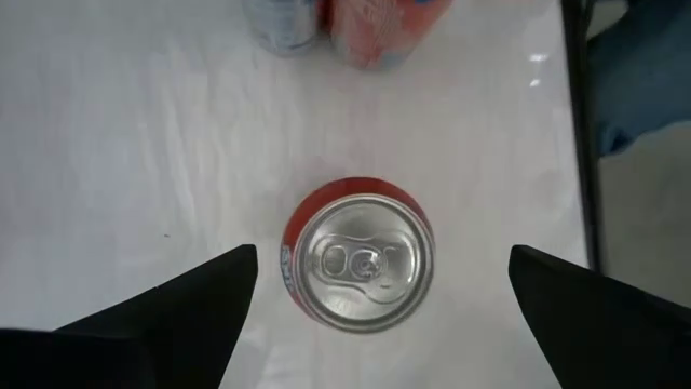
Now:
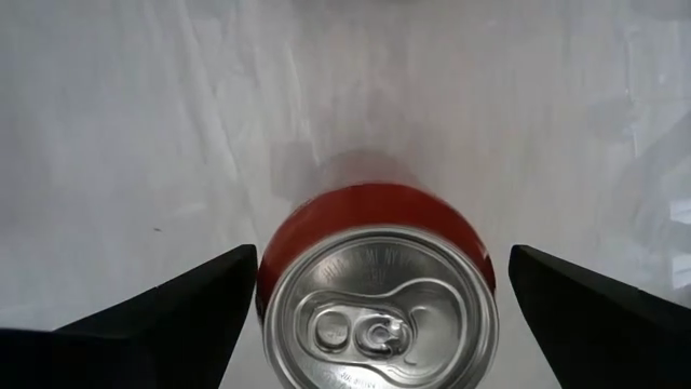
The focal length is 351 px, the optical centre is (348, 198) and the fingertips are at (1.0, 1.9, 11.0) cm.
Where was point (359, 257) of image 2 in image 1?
[353, 214]
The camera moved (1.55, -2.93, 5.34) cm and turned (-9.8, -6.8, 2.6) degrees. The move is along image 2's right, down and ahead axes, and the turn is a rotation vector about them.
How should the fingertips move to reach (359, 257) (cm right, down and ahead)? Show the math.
In image 1: (353, 214)
Lens distortion: small
Corrected for the turn = (353, 214) rotated by (9.8, 6.8, -2.6) degrees = (395, 152)
Shift in y = 152 - 257 = -105 px
Pixels from centre = 152 - 198 = -46 px
Depth = (focal length · move down - pixels from centre · move ahead) / shift = (351 · (-2.93) - (-46) · 5.34) / (-105) = (-1028.43 - (-245.64)) / (-105) = -782.79 / (-105) = 7.5 cm
Right of the camera = (x - centre x) · depth / focal length = (359 - 348) · 7.5 / 351 = 0.2 cm
Down from the camera = (y - centre y) · depth / focal length = (257 - 198) · 7.5 / 351 = 1.3 cm
From the fingertips = (right, down, depth) - fingertips = (0.2, 1.3, 7.5) - (1.0, 1.9, 11.0) = (-0.8, -0.6, -3.5) cm
Between the fingers? no
